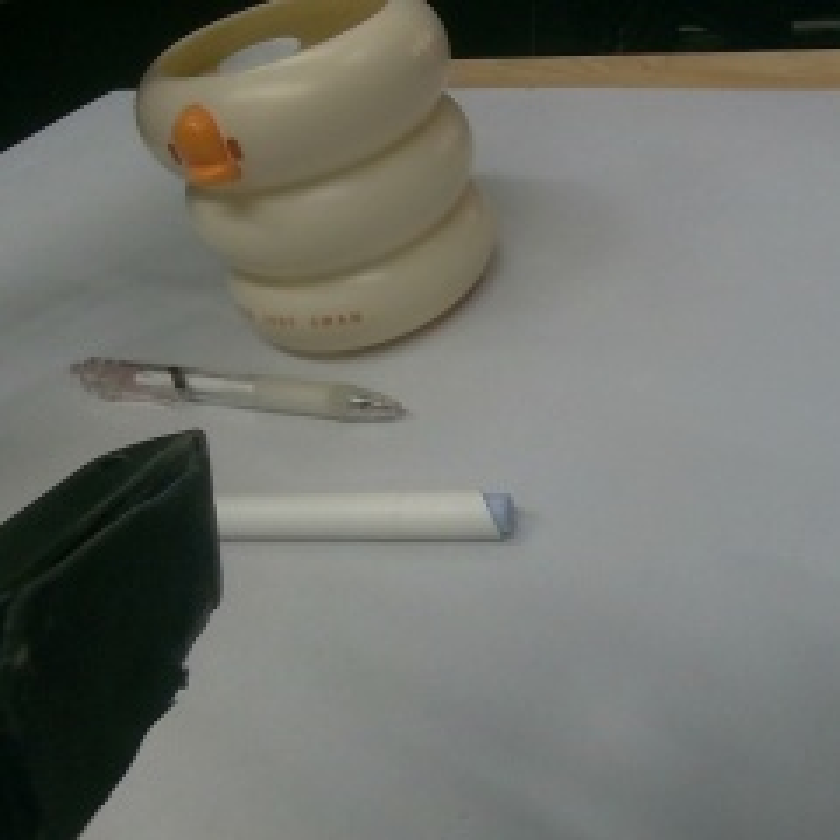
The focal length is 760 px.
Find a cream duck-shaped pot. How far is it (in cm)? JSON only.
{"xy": [313, 141], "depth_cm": 21.6}
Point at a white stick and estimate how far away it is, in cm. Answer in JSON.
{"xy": [355, 516], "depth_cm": 20.5}
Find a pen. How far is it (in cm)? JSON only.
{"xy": [117, 379], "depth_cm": 29.1}
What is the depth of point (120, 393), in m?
0.290
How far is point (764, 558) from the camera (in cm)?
18.0
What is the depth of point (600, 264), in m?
0.282
